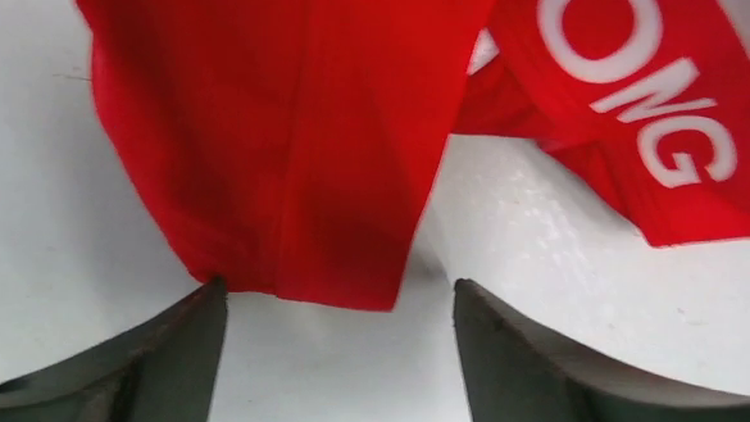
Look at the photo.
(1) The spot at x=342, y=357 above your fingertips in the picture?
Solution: No.
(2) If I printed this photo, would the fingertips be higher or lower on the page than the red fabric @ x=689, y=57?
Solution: Lower.
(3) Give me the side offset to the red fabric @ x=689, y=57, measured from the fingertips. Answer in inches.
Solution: Right 2.7 inches.
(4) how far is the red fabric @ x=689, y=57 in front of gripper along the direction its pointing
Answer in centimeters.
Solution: Approx. 0.7 centimeters.
